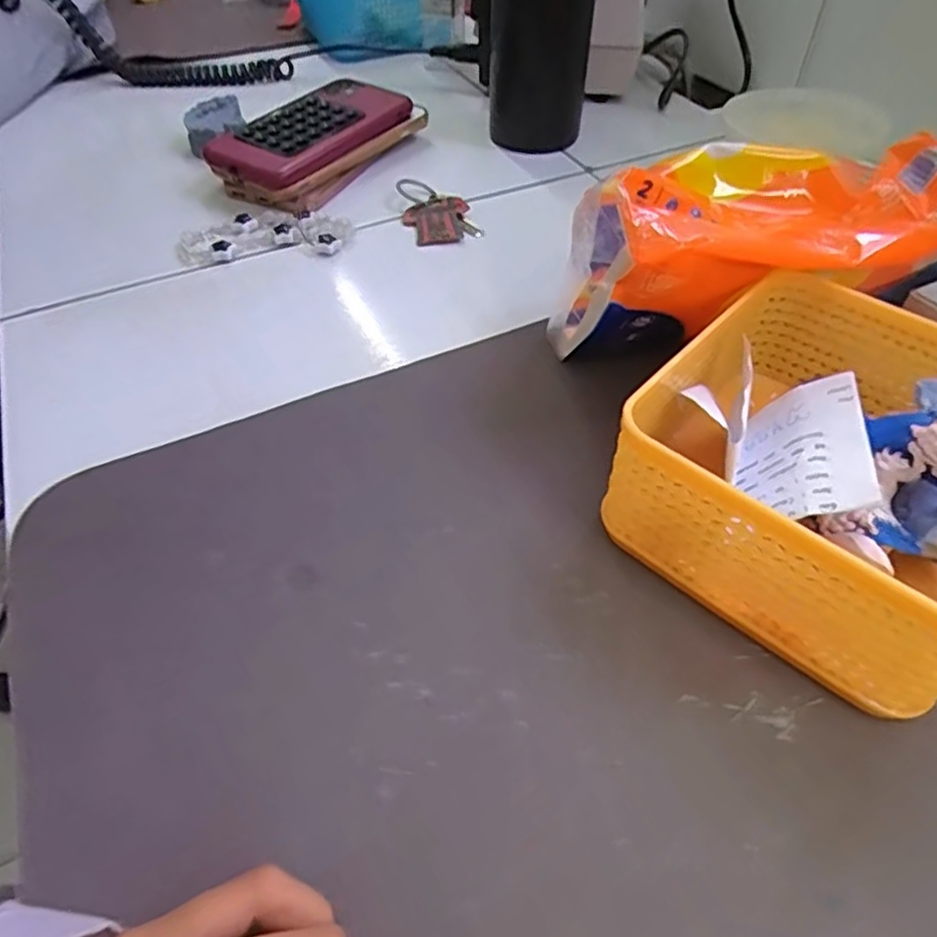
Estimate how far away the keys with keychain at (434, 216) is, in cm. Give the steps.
Endpoints: (397, 182), (483, 235)
Physical size ≈ 6.8 cm
Size in the image = √((483 − 397)² + (235 − 182)²) = 101 px
Focal length ≈ 660 px
Depth = focal length × physical size / size in the image = 660 × 6.8 / 101 = 44.4 cm
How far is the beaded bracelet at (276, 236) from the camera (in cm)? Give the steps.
Endpoints: (176, 246), (355, 230)
Physical size ≈ 11.7 cm
Size in the image = √((355 − 176)² + (246 − 230)²) = 180 px
Depth = focal length × physical size / size in the image = 660 × 11.7 / 180 = 42.9 cm
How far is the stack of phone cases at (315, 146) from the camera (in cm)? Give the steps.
Endpoints: (226, 192), (413, 103)
Physical size ≈ 15.3 cm
Size in the image = √((413 − 226)² + (192 − 103)²) = 207 px
Depth = focal length × physical size / size in the image = 660 × 15.3 / 207 = 48.8 cm
